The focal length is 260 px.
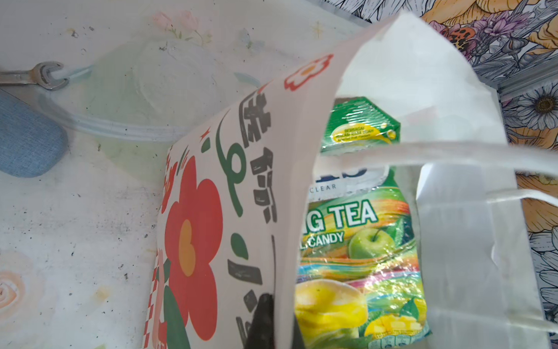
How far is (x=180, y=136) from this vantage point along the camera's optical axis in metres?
0.327

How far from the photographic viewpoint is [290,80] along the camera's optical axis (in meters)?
0.096

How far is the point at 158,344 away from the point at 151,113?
9.35 inches

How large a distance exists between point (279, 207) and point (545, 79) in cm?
95.4

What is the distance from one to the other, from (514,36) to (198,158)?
31.22 inches

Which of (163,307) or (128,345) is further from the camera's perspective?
(128,345)

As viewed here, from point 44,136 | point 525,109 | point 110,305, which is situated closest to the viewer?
point 44,136

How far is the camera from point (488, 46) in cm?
62.2

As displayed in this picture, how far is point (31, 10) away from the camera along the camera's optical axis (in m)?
0.284

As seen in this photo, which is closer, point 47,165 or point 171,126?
point 47,165

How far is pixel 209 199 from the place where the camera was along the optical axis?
5.42 inches

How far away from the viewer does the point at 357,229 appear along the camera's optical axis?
14.0 cm

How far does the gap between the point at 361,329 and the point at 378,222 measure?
0.183 feet

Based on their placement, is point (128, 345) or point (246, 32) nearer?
point (128, 345)

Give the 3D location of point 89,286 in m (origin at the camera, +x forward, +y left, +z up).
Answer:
(0.263, 0.192, -0.105)

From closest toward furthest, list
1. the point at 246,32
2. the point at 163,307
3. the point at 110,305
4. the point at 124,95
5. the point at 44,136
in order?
the point at 163,307 → the point at 44,136 → the point at 110,305 → the point at 124,95 → the point at 246,32

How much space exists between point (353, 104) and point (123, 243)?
0.272 meters

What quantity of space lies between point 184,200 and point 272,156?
98 mm

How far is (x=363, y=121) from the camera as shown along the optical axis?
15.8 cm

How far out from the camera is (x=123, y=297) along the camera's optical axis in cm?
27.3

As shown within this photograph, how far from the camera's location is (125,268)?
278 millimetres

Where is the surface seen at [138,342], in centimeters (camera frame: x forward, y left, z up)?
(27.1, 14.6, -16.2)

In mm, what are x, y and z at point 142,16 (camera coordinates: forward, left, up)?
(338, 185, 201)
